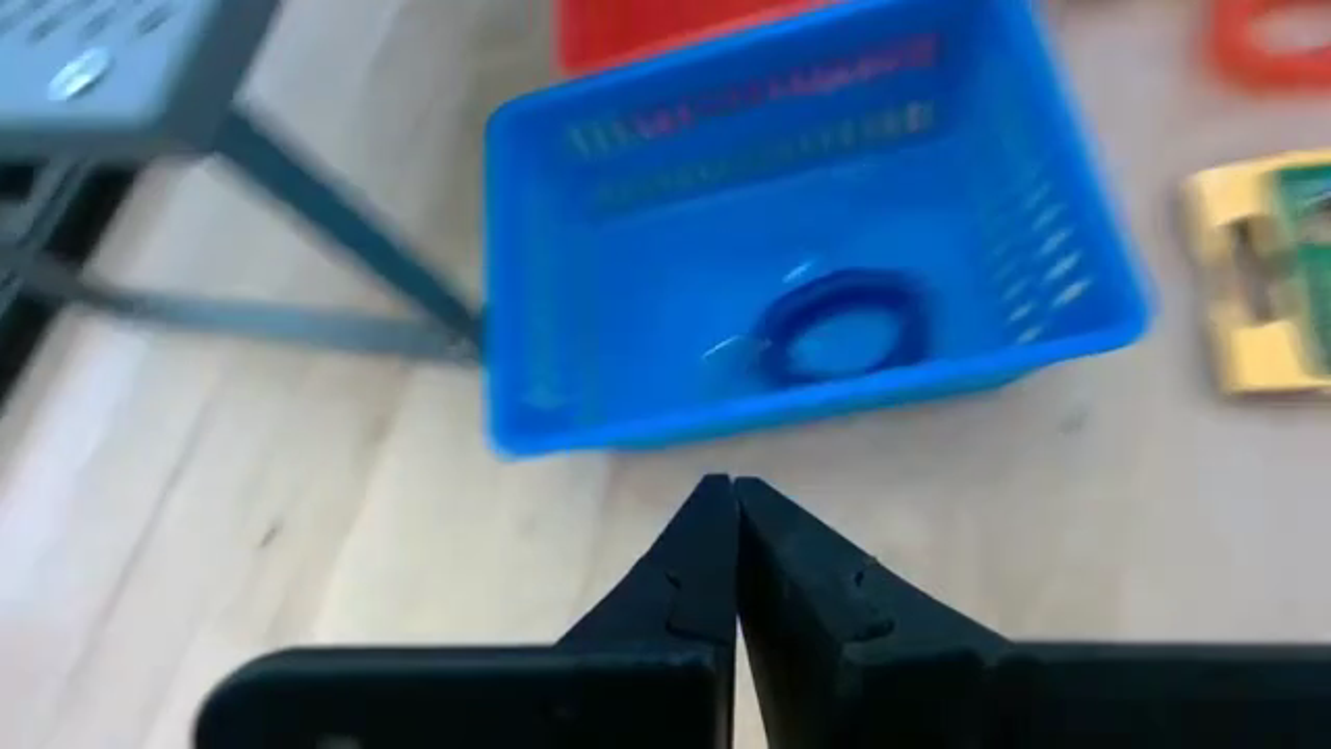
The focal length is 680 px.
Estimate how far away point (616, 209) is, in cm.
24.8
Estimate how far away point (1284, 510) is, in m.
0.168
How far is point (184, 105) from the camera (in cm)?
15.4
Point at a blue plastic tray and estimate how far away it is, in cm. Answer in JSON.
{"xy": [853, 138], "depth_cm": 22.3}
